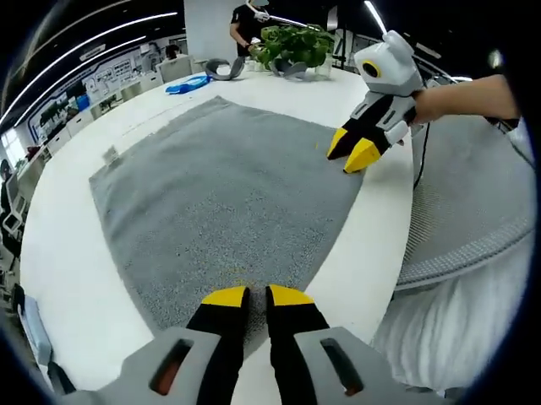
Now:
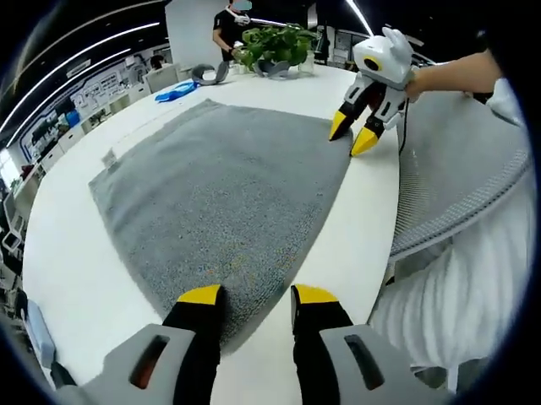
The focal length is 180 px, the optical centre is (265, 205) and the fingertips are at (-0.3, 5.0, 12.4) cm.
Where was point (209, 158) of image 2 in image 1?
[213, 165]
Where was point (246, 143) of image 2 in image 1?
[254, 152]
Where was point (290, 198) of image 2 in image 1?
[296, 220]
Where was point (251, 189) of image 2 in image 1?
[256, 207]
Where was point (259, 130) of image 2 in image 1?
[268, 136]
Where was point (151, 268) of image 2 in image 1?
[147, 284]
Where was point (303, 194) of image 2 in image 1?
[311, 217]
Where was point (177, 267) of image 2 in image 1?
[173, 286]
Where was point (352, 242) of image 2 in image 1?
[357, 273]
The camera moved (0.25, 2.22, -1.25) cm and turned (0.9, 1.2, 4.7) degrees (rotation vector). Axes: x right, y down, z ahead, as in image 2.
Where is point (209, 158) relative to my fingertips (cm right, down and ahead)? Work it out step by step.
In image 1: (213, 165)
Lens distortion: too large to triangulate
Estimated depth ≈ 23.1 cm
Right of the camera ≈ -7.6 cm
Down from the camera ≈ -6.4 cm
From the fingertips = (right, down, depth) − fingertips = (-7.6, -6.4, 23.1) − (-0.3, 5.0, 12.4) = (-7.3, -11.4, 10.7) cm
Between the fingers? no
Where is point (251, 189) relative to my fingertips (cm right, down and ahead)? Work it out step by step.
In image 1: (256, 207)
Lens distortion: small
Corrected for the turn = (256, 207) rotated by (-0.9, -1.2, -4.7) degrees = (253, 211)
Parallax in y = 211 − 189 = 22 px
Pixels from centre = 211 − 205 = 6 px
Depth = (focal length × move down − pixels from centre × move ahead) ÷ parallax = (180 × 2.22 − 6 × (-1.25)) ÷ 22 = (399.6 − (-7.5)) ÷ 22 = 407.1 ÷ 22 = 18.5 cm
Right of the camera = (x − centre x) × depth ÷ focal length = (251 − 265) × 18.5 ÷ 180 = -1.4 cm
Down from the camera = (y − centre y) × depth ÷ focal length = (189 − 205) × 18.5 ÷ 180 = -1.6 cm
From the fingertips = (right, down, depth) − fingertips = (-1.4, -1.6, 18.5) − (-0.3, 5.0, 12.4) = (-1.1, -6.6, 6.1) cm
Between the fingers? no
